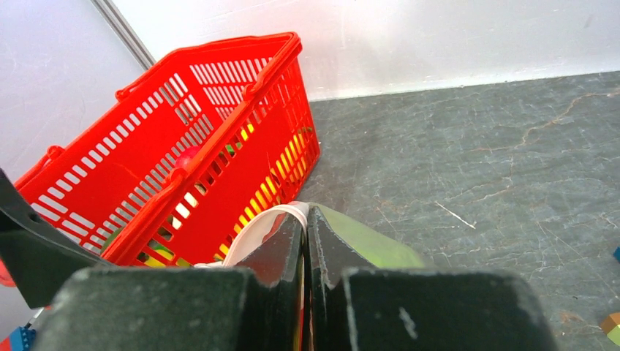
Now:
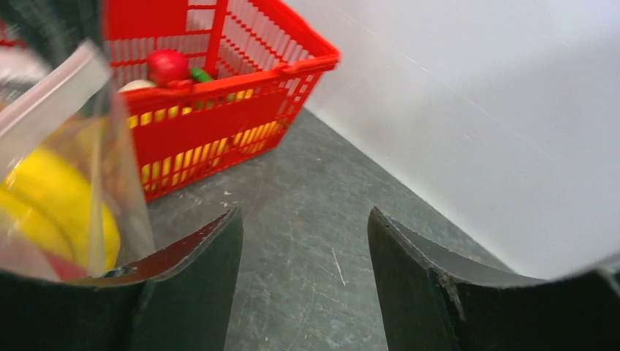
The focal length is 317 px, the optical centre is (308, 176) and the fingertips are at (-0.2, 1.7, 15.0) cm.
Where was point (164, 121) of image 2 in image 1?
[192, 211]
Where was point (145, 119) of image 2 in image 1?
[176, 223]
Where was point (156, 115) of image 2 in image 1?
[180, 213]
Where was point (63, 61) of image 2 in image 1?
out of view
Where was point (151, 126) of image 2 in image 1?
[186, 224]
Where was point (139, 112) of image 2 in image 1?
[159, 223]
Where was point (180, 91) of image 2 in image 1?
[175, 181]
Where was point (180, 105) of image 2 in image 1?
[190, 190]
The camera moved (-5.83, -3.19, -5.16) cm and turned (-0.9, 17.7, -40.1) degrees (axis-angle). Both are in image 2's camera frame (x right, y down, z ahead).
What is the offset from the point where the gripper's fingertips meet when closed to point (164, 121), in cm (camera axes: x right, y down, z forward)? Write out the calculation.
Match in image 1: (192, 211)
Lens distortion: small
Without the rotation = (192, 211) rotated by (0.9, -17.7, 40.1) degrees = (78, 77)
Shift in x = 78 - 164 = -86 px
Pixels from centre = 78 - 308 = -230 px
Depth = (focal length × move right - pixels from centre × move ahead) / shift = (317 × (-5.83) - (-230) × (-5.16)) / (-86) = (-1848.11 - 1186.8) / (-86) = -3034.91 / (-86) = 35.3 cm
Right of the camera = (x - centre x) × depth / focal length = (164 - 308) × 35.3 / 317 = -16.0 cm
Down from the camera = (y - centre y) × depth / focal length = (121 - 176) × 35.3 / 317 = -6.1 cm
From the fingertips = (right, down, depth) - fingertips = (-16.0, -6.1, 35.3) - (-0.2, 1.7, 15.0) = (-15.8, -7.8, 20.3) cm
Would closing now pinch that exact spot? no
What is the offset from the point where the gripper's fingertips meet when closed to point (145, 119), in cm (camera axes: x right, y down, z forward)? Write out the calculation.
Match in image 1: (176, 223)
Lens distortion: small
Without the rotation = (176, 223) rotated by (0.9, -17.7, 40.1) degrees = (50, 73)
Shift in x = 50 - 145 = -95 px
Pixels from centre = 50 - 308 = -258 px
Depth = (focal length × move right - pixels from centre × move ahead) / shift = (317 × (-5.83) - (-258) × (-5.16)) / (-95) = (-1848.11 - 1331.28) / (-95) = -3179.39 / (-95) = 33.5 cm
Right of the camera = (x - centre x) × depth / focal length = (145 - 308) × 33.5 / 317 = -17.2 cm
Down from the camera = (y - centre y) × depth / focal length = (119 - 176) × 33.5 / 317 = -6.0 cm
From the fingertips = (right, down, depth) - fingertips = (-17.2, -6.0, 33.5) - (-0.2, 1.7, 15.0) = (-17.0, -7.7, 18.5) cm
Would closing now pinch that exact spot? no
